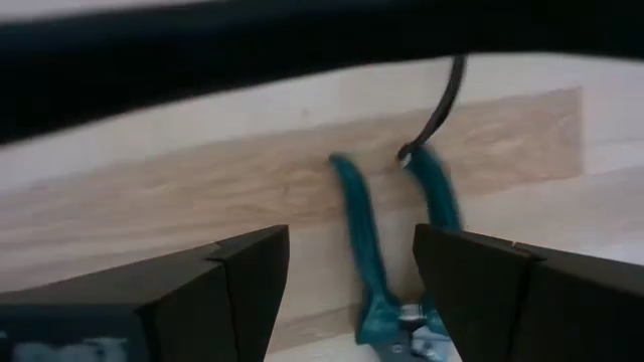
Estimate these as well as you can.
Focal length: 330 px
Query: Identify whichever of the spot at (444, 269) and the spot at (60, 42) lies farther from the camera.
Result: spot at (60, 42)
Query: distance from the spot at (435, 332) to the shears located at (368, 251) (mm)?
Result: 54
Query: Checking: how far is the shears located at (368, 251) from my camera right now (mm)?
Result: 160
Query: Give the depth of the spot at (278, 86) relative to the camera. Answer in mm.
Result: 153
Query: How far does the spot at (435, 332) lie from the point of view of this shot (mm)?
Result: 164
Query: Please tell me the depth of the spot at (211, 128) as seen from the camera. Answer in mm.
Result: 151
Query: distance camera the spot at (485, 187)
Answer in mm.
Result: 175
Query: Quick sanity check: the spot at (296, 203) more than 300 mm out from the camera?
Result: nope
